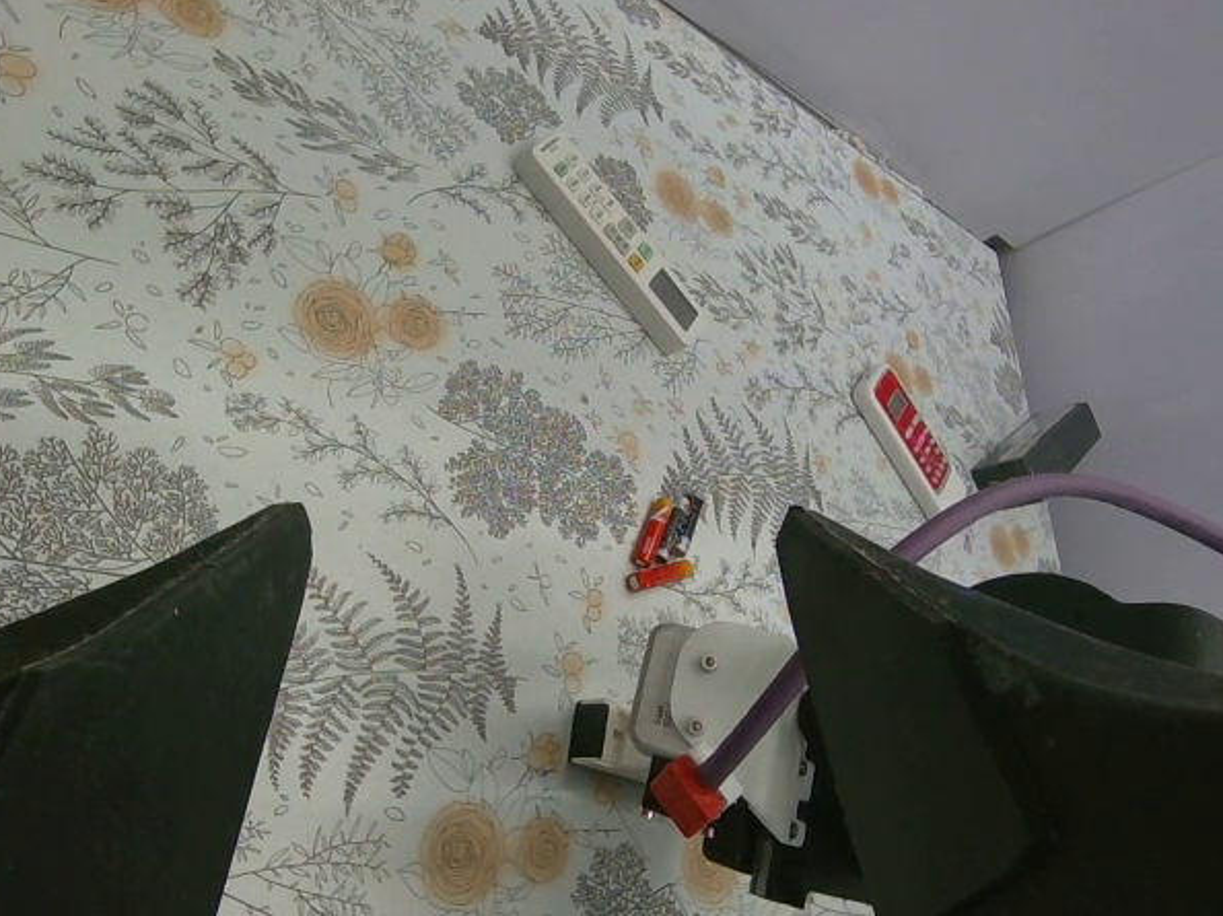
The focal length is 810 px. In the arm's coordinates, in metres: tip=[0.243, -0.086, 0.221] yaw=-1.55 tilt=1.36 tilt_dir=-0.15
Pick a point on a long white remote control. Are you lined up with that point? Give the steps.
Long white remote control: pixel (552, 165)
Spot straight below the gripper: (208, 654)
Gap right in the image: about 0.134 m
Gap up in the image: about 0.282 m
Image right, in the arm's axes = (cos(yaw), sin(yaw)) = (cos(-1.55), sin(-1.55)) = (0.021, -1.000)
Image up, in the arm's axes = (-sin(yaw), cos(yaw)) = (1.000, 0.021)
Move = gap right * image right + gap up * image up = 0.134 * (0.021, -1.000) + 0.282 * (1.000, 0.021) = (0.285, -0.128) m
New position = tip + move = (0.243, -0.086) + (0.285, -0.128) = (0.528, -0.214) m
Distance to move = sqrt(0.285^2 + (-0.128)^2) = 0.312 m
Lined up (within 0.02 m)? 0.312 >= 0.02, so no
